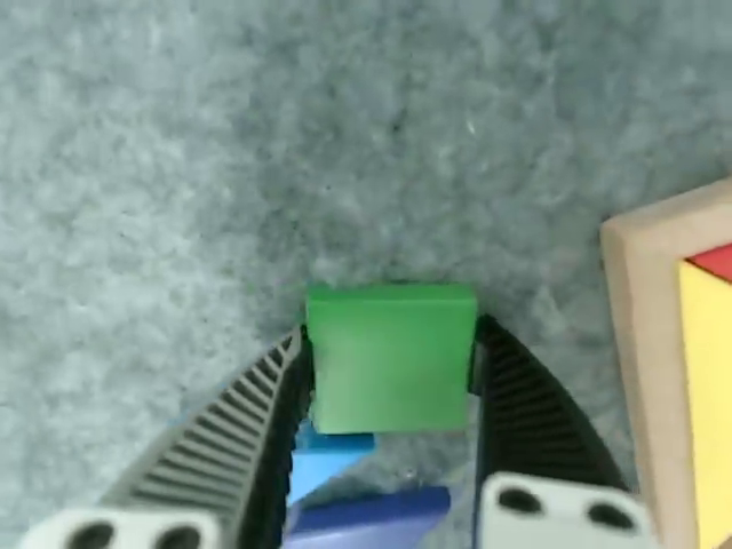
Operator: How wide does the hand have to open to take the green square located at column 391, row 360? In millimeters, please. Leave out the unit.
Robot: 35
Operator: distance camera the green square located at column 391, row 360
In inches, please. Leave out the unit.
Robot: 4.7
